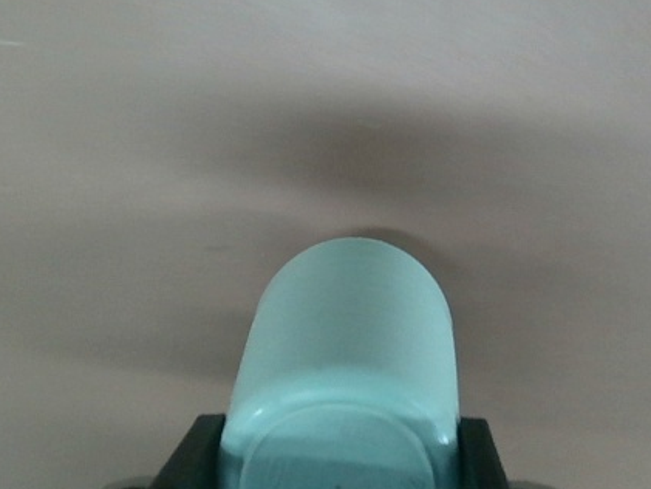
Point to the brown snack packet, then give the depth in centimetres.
not found
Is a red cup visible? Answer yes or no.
no
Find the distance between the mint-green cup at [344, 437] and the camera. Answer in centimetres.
13.1 centimetres
